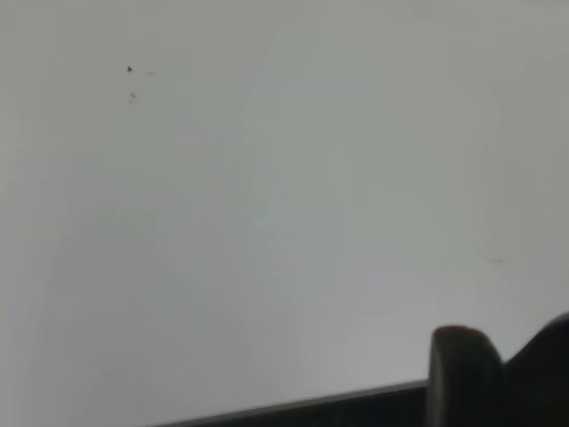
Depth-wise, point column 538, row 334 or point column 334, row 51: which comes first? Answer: Point column 538, row 334.
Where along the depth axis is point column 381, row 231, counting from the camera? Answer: Roughly 52 centimeters.
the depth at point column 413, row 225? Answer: Roughly 52 centimeters.
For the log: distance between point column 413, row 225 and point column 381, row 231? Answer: Roughly 2 centimeters.
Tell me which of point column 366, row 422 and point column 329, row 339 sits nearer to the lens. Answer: Point column 329, row 339.
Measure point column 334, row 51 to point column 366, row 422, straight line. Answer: Roughly 90 centimeters.
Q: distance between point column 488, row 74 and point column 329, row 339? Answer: Roughly 21 centimeters.
